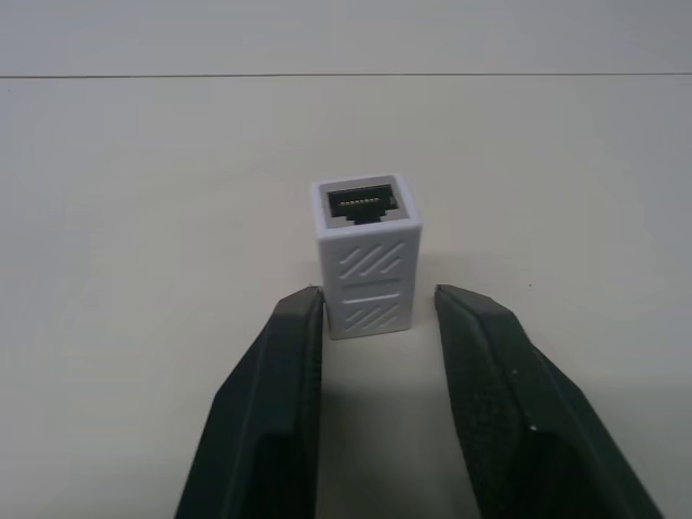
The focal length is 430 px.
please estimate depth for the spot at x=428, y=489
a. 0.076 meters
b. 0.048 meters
a
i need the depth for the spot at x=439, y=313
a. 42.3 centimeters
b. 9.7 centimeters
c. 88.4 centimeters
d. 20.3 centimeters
b
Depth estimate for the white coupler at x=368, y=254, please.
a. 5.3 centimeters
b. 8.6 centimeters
b
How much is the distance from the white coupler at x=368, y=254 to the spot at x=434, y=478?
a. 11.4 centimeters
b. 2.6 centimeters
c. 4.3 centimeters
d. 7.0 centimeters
c
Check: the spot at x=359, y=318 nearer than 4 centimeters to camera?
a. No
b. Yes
a
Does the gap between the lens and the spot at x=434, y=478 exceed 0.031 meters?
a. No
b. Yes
b
